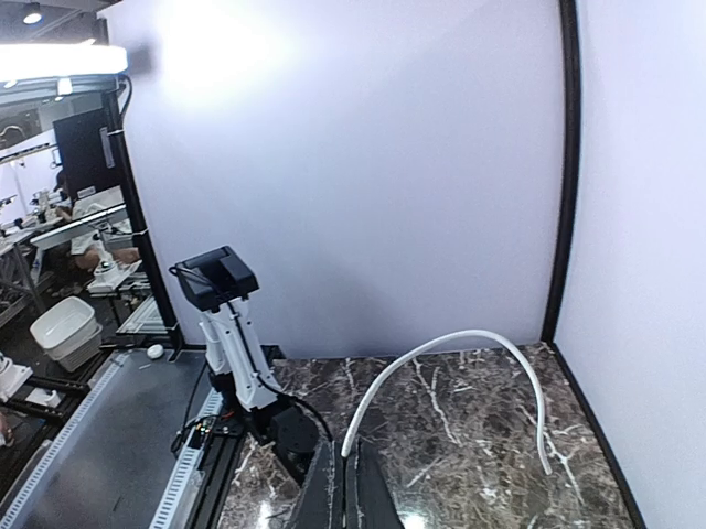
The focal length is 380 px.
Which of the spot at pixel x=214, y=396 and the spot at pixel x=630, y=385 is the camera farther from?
The spot at pixel x=214, y=396.

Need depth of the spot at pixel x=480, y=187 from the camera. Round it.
76 centimetres.

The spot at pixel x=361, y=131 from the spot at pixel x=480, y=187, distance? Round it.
28 centimetres.

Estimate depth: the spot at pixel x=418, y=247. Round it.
83 centimetres.

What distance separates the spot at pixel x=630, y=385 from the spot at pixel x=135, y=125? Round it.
115 centimetres.

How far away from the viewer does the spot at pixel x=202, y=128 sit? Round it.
74 centimetres.

